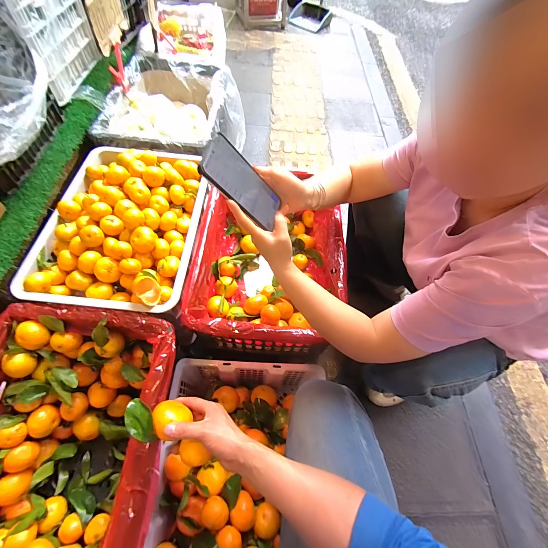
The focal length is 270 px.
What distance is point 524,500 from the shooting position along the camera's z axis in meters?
0.691

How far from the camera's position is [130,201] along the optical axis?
63.7 centimetres

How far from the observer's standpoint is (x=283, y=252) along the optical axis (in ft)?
1.436

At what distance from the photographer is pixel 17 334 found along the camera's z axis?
521 mm

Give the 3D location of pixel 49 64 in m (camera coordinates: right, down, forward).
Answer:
(-0.544, -0.509, 0.666)

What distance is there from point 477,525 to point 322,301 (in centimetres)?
69.8

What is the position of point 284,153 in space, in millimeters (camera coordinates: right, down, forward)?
(46, -525, 1196)

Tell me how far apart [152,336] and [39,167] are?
479 mm

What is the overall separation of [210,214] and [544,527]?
3.975 feet

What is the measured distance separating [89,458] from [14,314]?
0.355 metres

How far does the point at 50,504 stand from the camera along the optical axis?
54.3cm

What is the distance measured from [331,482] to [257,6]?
229.8 cm

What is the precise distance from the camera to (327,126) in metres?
1.329

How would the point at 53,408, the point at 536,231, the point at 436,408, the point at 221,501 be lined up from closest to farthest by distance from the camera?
the point at 536,231 < the point at 221,501 < the point at 53,408 < the point at 436,408

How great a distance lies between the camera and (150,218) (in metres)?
0.629

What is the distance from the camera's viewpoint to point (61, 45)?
2.311 feet

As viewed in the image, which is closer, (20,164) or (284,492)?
(284,492)

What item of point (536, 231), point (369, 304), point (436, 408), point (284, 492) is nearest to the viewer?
point (536, 231)

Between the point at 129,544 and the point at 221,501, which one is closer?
the point at 129,544

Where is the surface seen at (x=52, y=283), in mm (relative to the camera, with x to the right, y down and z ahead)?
(-470, 19, 584)

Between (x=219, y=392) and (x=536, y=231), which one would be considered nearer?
(x=536, y=231)

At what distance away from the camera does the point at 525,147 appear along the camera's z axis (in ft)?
0.978

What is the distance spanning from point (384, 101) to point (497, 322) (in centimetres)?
150.2
